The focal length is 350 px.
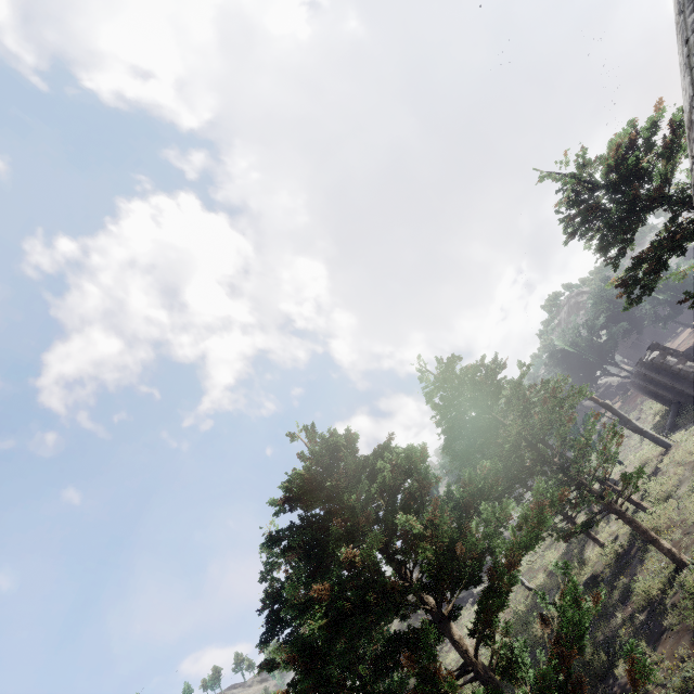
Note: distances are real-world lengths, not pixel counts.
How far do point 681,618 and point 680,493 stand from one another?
8285mm

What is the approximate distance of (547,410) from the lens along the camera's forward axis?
544 inches

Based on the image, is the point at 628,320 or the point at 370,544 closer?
the point at 370,544

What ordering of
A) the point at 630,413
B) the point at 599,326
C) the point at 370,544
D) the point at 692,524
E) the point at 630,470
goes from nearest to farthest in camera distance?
the point at 370,544
the point at 692,524
the point at 630,470
the point at 630,413
the point at 599,326

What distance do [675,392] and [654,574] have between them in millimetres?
19835

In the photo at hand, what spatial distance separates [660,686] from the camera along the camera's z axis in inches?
349

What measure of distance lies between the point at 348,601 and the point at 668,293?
52091 millimetres

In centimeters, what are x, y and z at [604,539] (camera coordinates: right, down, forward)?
(1422, 1063, 1916)

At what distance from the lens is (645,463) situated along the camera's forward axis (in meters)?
21.4

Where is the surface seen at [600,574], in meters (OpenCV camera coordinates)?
(12.14, 10.89, 16.64)

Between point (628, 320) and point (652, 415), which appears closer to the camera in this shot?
point (652, 415)

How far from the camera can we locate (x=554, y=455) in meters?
14.8

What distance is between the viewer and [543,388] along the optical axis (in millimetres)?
15961

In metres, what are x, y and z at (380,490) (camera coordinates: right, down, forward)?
(0.66, 2.85, 6.88)

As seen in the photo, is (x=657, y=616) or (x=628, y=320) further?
(x=628, y=320)

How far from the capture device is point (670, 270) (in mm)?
40031

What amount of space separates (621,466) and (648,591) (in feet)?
44.9

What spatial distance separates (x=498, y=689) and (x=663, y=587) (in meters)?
11.3

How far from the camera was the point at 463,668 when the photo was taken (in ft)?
19.7

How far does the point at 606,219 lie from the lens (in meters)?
12.4

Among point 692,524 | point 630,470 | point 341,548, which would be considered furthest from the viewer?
point 630,470

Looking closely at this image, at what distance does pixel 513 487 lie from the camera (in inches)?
610

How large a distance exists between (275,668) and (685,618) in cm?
1294
